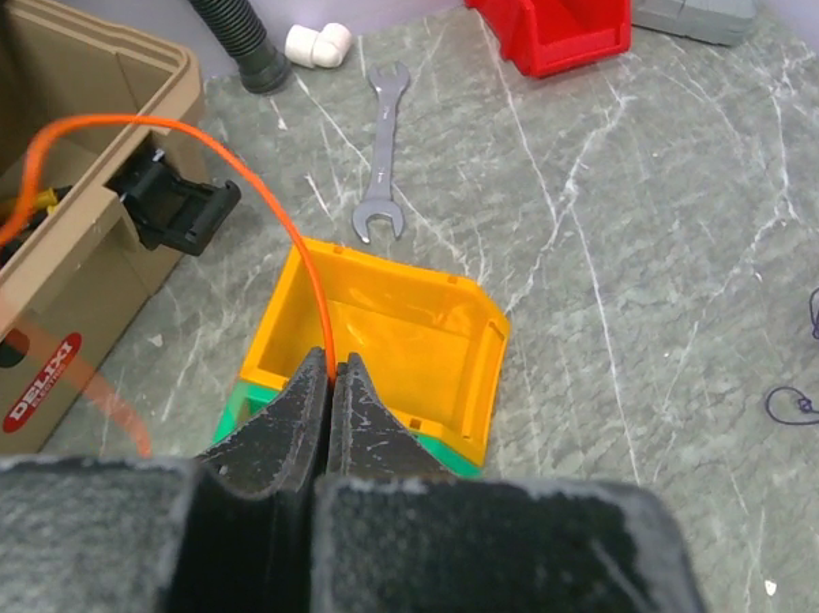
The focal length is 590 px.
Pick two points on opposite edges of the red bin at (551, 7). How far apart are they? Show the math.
Actual size ≈ 14.8 cm
Edge pixels: (487, 20), (630, 20)
Size in the image = 630 - 487 = 143 px
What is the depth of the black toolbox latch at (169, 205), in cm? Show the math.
Actual size ≈ 7.4 cm
Edge pixels: (110, 179), (217, 227)
Size in the image = sqrt((217 - 110)^2 + (227 - 179)^2) = 117 px
Distance from the camera = focal length * actual size / size in the image = 590 * 7.4 / 117 = 37.3 cm
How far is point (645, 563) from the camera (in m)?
0.03
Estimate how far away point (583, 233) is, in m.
0.55
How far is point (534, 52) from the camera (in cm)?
59.1
